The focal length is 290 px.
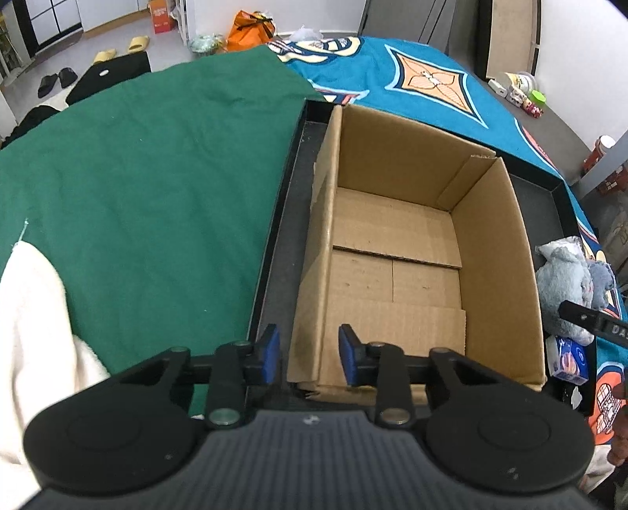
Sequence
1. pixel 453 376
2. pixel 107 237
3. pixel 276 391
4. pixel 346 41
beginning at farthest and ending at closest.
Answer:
pixel 346 41 → pixel 107 237 → pixel 276 391 → pixel 453 376

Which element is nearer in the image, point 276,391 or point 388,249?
point 276,391

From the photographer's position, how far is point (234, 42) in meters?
0.95

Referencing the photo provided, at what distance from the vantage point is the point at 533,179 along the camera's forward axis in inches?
13.00

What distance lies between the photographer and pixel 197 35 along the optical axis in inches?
37.21

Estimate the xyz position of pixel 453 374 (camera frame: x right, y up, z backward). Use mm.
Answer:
(43, -34, -75)

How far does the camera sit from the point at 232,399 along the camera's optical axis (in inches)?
2.57

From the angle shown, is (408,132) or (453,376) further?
(408,132)

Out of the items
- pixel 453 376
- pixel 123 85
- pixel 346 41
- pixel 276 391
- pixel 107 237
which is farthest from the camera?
pixel 346 41

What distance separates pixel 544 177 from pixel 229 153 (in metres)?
0.44

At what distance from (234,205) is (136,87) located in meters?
0.30

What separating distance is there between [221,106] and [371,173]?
8.86 inches

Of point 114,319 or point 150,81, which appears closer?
point 114,319

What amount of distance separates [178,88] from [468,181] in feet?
1.29

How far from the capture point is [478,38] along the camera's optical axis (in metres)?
0.48

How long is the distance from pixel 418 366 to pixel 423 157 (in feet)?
0.61

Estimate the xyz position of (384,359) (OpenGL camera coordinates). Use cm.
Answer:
(2.4, -3.2, -8.9)

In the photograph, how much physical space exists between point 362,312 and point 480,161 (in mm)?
161

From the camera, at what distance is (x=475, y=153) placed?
203mm

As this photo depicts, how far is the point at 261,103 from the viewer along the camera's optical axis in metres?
0.34

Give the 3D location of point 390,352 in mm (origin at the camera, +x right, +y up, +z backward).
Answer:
(28, -32, -94)

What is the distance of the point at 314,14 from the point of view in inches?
42.40

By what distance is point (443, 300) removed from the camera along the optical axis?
237 mm
